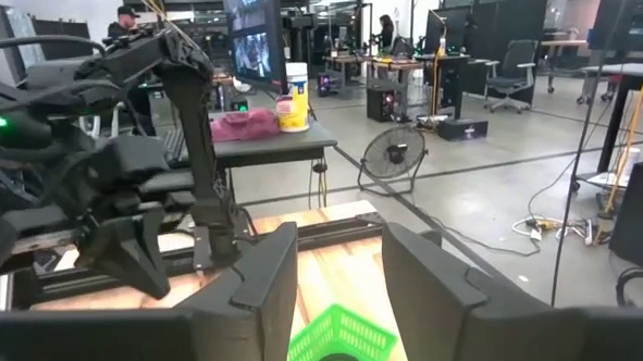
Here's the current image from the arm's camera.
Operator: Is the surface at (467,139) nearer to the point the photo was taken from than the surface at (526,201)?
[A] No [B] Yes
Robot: A
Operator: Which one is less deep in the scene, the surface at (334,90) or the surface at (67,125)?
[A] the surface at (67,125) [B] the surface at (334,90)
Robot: A
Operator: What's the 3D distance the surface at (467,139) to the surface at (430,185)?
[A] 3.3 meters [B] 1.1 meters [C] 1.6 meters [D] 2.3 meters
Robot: C
